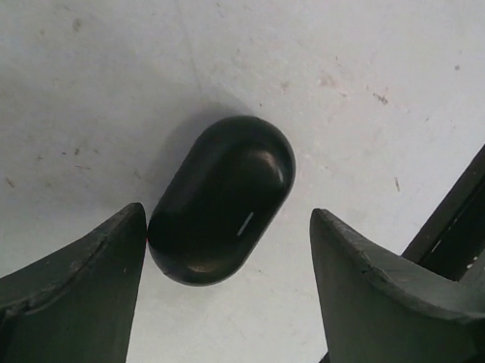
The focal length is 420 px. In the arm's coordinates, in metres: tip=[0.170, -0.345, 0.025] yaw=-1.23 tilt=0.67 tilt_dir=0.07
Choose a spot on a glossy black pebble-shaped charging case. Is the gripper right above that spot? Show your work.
Glossy black pebble-shaped charging case: pixel (227, 190)
Spot straight below the gripper: (225, 216)
Offset right in the image: about 0.000 m
Offset up in the image: about 0.012 m
Image right, in the arm's axes = (cos(yaw), sin(yaw)) = (cos(-1.23), sin(-1.23)) = (0.334, -0.942)
Image up, in the arm's axes = (-sin(yaw), cos(yaw)) = (0.942, 0.334)
Move = offset right * image right + offset up * image up = 0.000 * (0.334, -0.942) + 0.012 * (0.942, 0.334) = (0.011, 0.004) m
Target = tip + move = (0.170, -0.345) + (0.011, 0.004) = (0.181, -0.341) m
Length of the move = sqrt(0.011^2 + 0.004^2) = 0.012 m
Lined up (within 0.02 m)? 0.012 < 0.02, so yes
